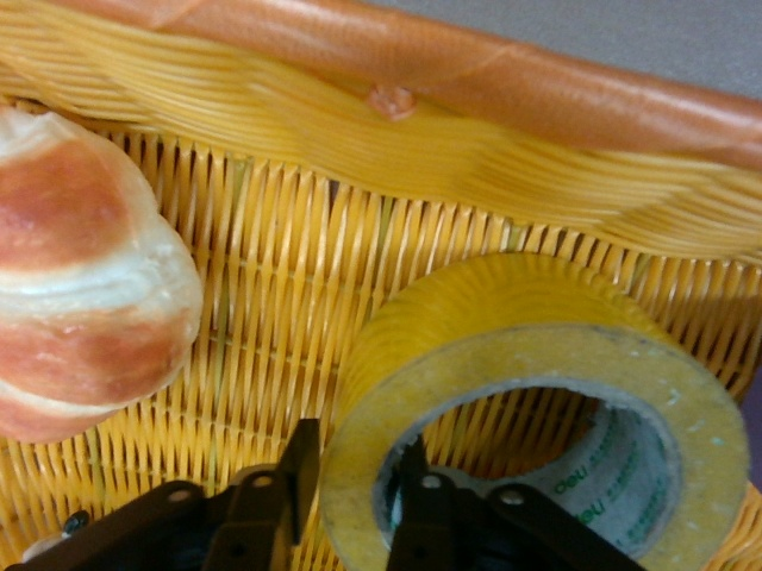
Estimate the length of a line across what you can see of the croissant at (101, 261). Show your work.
Actual size: about 7.7 cm
Edge pixels: (101, 138), (101, 420)
Size in pixels = 420 - 138 = 282 px
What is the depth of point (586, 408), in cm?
17.0
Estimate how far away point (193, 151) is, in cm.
14.0
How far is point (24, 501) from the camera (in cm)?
19.4
